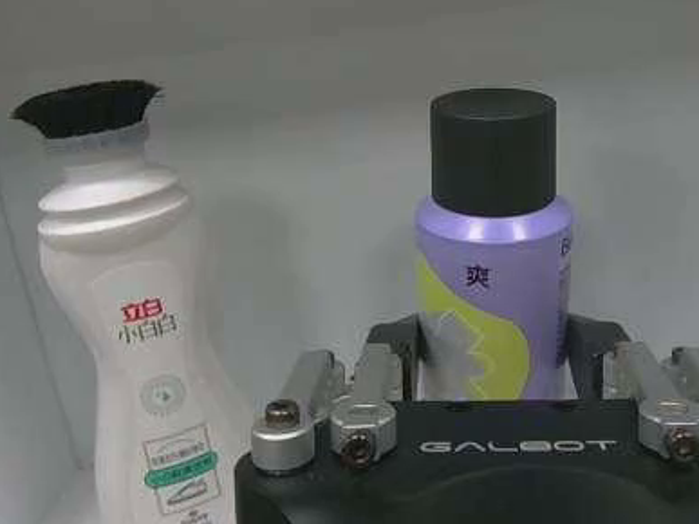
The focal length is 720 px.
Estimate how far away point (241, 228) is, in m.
0.265
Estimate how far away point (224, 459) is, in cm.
20.8
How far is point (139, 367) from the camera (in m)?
0.197
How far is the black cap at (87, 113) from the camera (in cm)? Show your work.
Real size ≈ 1.3 cm
Edges: (82, 84), (91, 132)
Size in pixels = √((91 - 82)² + (132 - 84)²) = 49 px
Distance from the camera = focal length · real size / size in pixels = 720 · 1.3 / 49 = 19.1 cm
